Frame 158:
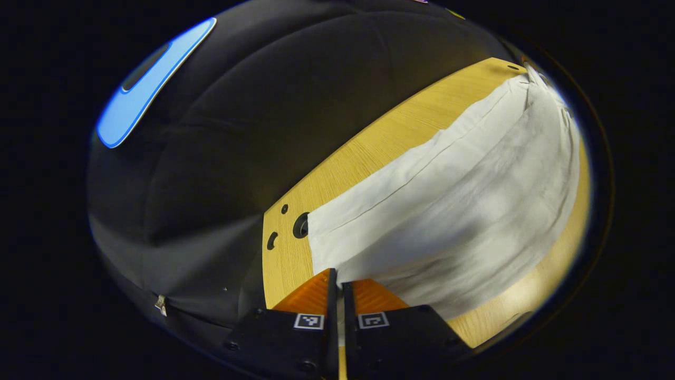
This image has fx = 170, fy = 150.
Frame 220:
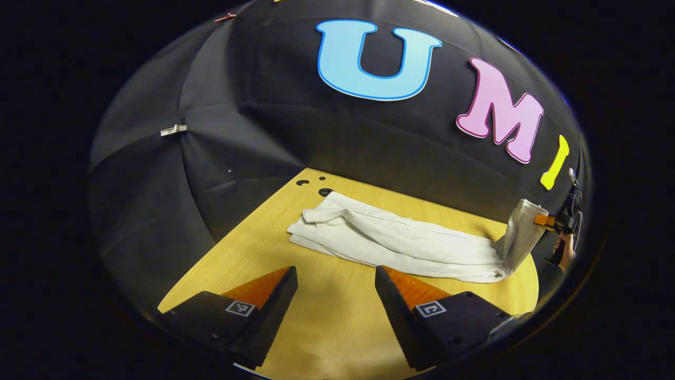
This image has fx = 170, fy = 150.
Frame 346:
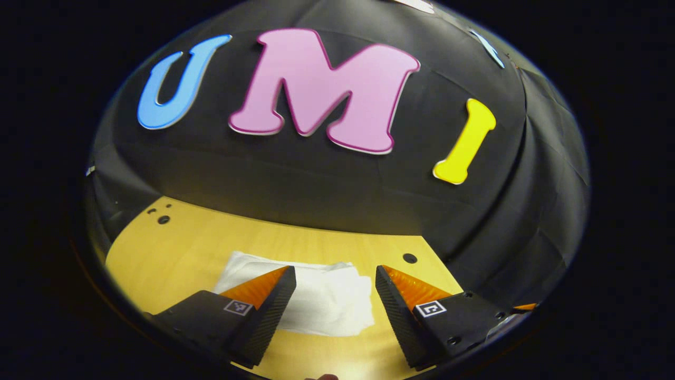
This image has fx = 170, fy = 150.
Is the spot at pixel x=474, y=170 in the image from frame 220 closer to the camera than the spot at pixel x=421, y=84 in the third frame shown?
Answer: no
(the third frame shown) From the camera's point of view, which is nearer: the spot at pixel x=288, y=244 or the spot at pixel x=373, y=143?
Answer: the spot at pixel x=373, y=143
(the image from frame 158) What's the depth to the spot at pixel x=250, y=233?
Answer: about 389 millimeters
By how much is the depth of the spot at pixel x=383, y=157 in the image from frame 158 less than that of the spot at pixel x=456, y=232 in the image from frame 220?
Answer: 172 millimeters
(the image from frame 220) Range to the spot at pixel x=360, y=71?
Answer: about 311 millimeters
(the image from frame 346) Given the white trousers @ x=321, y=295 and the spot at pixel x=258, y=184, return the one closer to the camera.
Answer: the white trousers @ x=321, y=295
